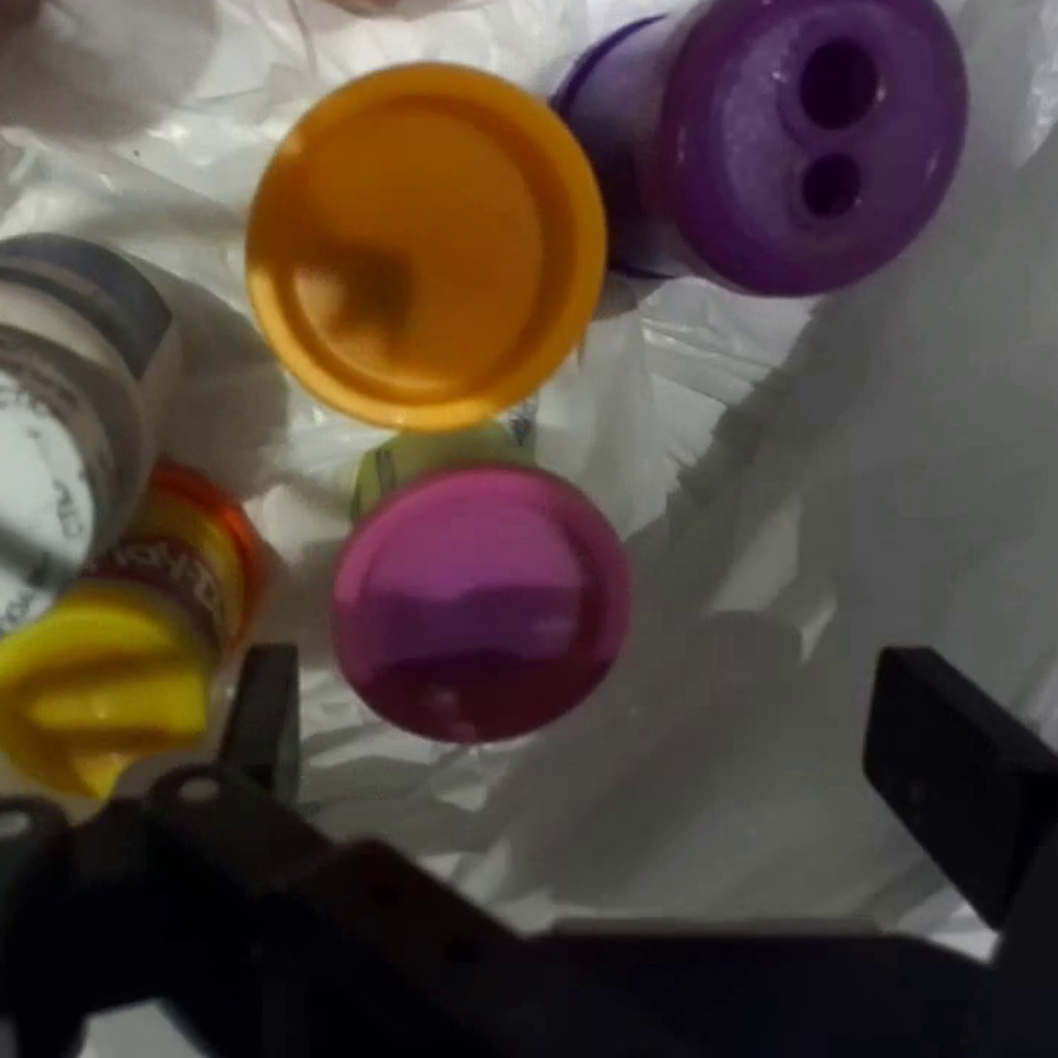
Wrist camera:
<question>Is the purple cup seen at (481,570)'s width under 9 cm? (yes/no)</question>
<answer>Yes</answer>
